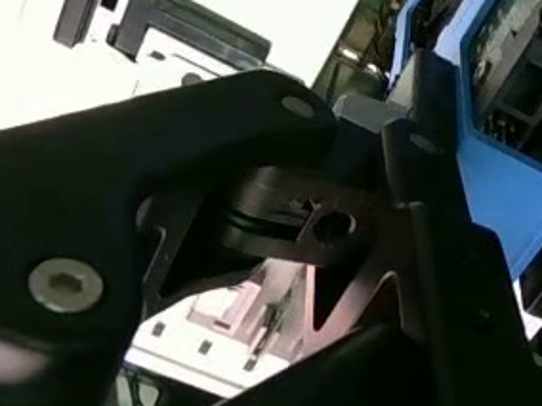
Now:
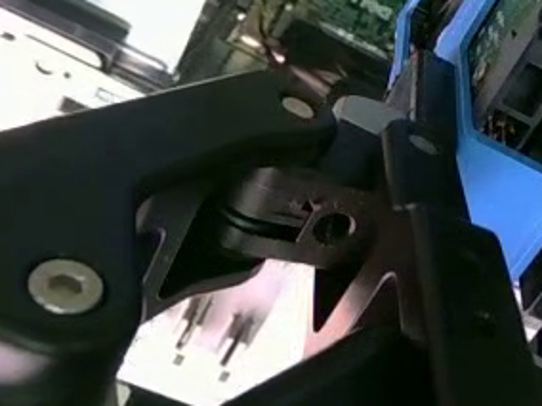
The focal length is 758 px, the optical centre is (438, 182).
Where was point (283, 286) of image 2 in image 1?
hidden
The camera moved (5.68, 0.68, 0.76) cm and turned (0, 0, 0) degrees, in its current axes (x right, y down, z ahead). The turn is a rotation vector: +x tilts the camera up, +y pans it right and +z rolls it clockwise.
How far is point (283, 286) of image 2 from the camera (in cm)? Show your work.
Same point in image 1: hidden, so can't triangulate
Depth: about 57.4 cm
